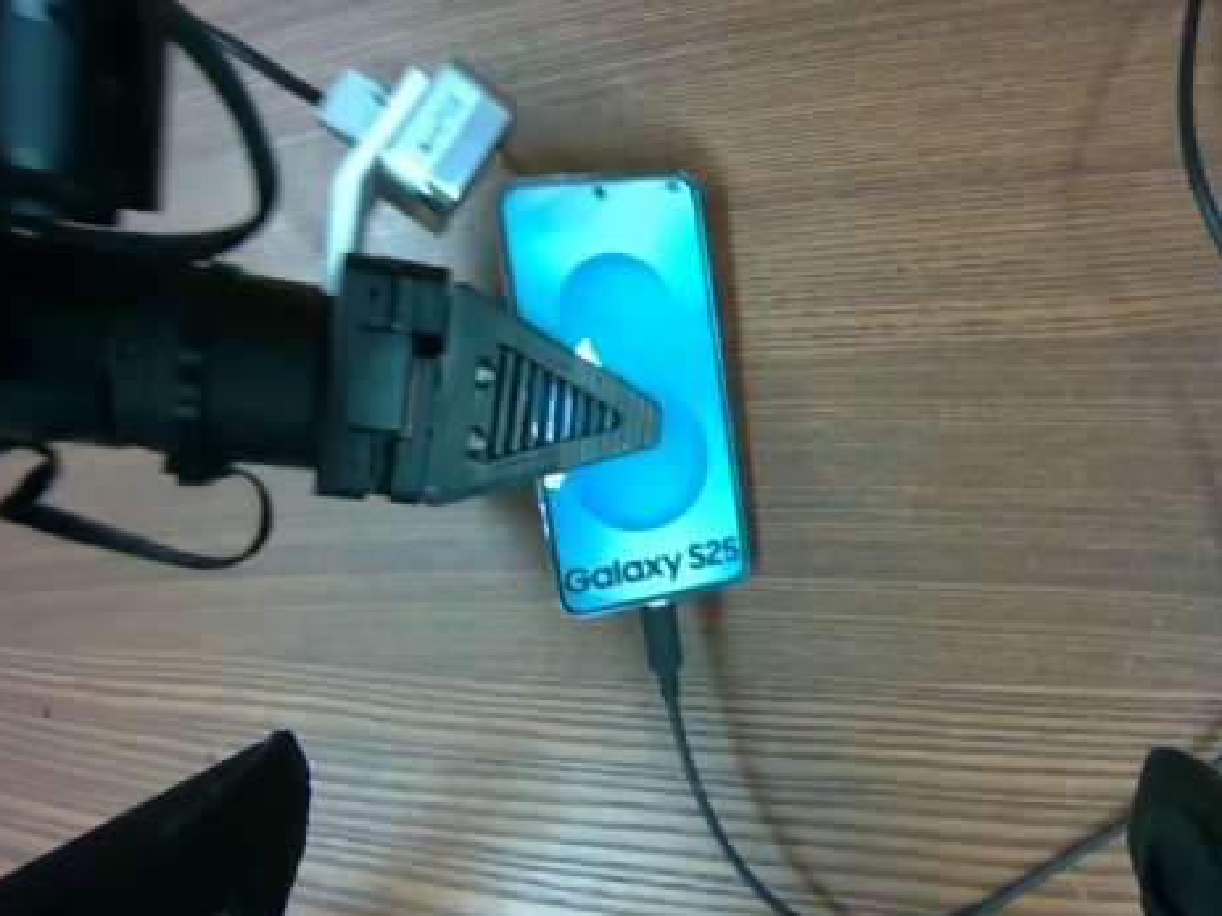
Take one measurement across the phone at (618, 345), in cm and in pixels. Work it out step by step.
True size ≈ 14.7 cm
Edges: (595, 178), (653, 601)
Size in pixels = √((653 − 595)² + (601 − 178)²) = 427 px
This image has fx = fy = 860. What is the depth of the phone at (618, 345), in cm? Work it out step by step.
Depth = focal length × true size ÷ size in pixels = 860 × 14.7 ÷ 427 = 29.6 cm
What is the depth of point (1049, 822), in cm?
29.6
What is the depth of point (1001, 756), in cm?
29.8
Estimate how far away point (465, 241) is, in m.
0.339
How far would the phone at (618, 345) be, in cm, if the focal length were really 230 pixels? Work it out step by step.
Depth = focal length × true size ÷ size in pixels = 230 × 14.7 ÷ 427 = 7.9 cm
